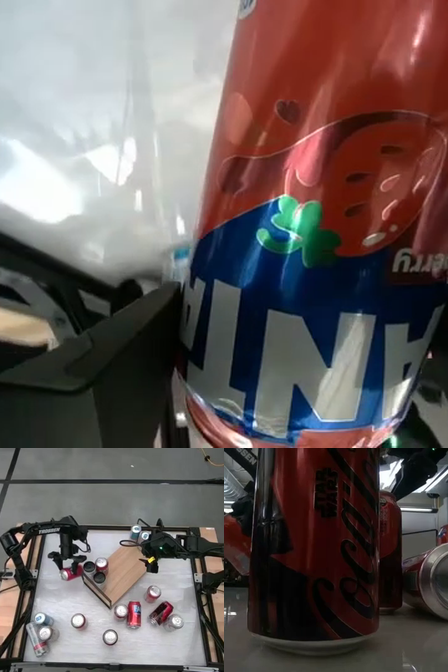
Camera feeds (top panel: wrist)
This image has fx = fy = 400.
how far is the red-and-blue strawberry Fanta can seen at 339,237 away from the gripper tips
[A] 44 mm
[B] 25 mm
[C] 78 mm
[A] 44 mm
